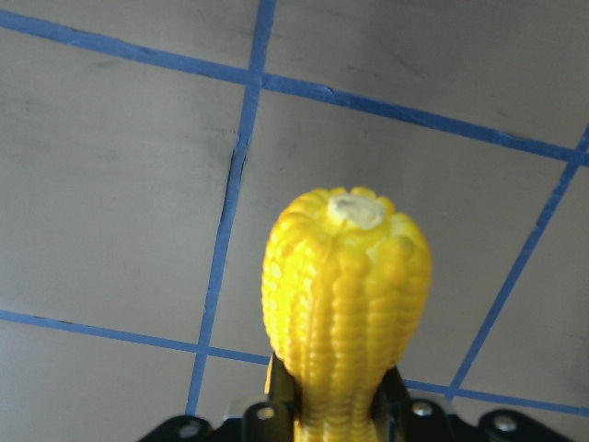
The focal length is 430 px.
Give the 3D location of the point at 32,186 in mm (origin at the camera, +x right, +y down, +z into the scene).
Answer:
(-196, -25, 313)

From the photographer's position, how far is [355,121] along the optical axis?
0.30m

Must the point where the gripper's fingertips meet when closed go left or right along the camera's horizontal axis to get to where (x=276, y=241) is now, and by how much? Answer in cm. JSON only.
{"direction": "left", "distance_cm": 1.8}

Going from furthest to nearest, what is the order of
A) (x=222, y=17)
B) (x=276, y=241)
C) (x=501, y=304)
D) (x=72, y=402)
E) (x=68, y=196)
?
(x=72, y=402) > (x=501, y=304) > (x=68, y=196) > (x=222, y=17) > (x=276, y=241)

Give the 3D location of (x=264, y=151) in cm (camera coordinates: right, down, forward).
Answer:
(-2.4, -4.9, 30.5)

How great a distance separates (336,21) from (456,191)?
5.93 inches

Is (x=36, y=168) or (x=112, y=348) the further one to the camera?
(x=112, y=348)

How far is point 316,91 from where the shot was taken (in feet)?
0.95

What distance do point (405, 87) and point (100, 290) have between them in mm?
286

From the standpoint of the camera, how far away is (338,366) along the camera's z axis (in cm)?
12.2

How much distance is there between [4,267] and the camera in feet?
1.12

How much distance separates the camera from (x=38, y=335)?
1.220 ft

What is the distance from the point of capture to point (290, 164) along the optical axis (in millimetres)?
310

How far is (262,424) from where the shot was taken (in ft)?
0.35

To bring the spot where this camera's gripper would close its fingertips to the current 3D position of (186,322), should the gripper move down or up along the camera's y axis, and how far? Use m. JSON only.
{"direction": "down", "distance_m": 0.030}

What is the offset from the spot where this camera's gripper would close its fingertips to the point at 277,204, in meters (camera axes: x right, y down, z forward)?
(-0.028, -0.070, 0.163)

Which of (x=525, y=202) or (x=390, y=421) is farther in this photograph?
(x=525, y=202)

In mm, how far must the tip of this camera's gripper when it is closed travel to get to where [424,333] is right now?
245

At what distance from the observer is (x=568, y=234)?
33.9 centimetres

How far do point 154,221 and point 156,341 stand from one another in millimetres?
118

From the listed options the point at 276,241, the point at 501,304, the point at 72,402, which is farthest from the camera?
the point at 72,402

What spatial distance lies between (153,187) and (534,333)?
350 millimetres

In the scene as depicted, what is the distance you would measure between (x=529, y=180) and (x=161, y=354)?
13.34 inches

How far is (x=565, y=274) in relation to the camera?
0.36 metres

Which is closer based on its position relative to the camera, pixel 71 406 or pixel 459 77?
pixel 459 77

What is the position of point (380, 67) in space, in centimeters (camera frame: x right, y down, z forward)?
(5.4, -10.1, 28.3)

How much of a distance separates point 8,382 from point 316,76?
39.1 cm
